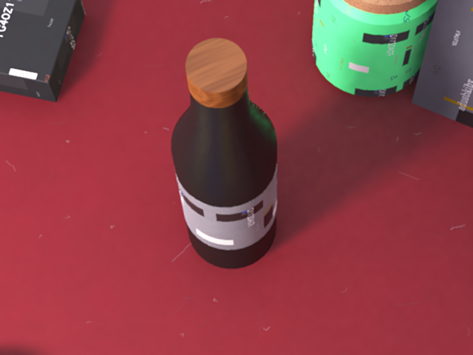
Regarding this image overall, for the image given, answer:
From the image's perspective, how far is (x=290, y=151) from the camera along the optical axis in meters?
0.778

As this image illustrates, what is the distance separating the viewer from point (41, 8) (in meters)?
0.792

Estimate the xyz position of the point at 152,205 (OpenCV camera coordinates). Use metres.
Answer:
(-0.057, 0.019, 0.766)

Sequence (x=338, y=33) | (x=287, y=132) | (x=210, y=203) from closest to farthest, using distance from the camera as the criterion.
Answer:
1. (x=210, y=203)
2. (x=338, y=33)
3. (x=287, y=132)

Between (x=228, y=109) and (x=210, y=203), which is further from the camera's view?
(x=210, y=203)

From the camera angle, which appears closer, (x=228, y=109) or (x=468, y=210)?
(x=228, y=109)

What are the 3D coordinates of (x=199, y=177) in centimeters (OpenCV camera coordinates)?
(-2.0, 0.0, 61.5)

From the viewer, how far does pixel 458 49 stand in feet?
2.296

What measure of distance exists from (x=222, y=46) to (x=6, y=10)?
0.294 meters

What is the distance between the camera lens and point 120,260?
752 mm

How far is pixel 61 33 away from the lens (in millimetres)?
784

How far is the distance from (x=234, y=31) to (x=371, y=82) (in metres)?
0.114

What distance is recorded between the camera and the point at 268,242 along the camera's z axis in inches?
29.03

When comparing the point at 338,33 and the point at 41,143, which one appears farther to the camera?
the point at 41,143

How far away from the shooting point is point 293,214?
2.495 feet

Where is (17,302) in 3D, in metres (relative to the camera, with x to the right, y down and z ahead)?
(-0.145, 0.083, 0.743)

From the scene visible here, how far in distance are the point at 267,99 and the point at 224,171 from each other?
0.197m

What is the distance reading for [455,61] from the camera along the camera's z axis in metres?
0.713

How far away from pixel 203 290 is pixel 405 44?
208 mm

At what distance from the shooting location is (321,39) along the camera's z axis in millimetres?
756

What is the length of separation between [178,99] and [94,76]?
0.210ft

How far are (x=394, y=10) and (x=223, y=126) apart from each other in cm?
16.9

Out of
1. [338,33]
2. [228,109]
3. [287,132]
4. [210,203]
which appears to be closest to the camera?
[228,109]
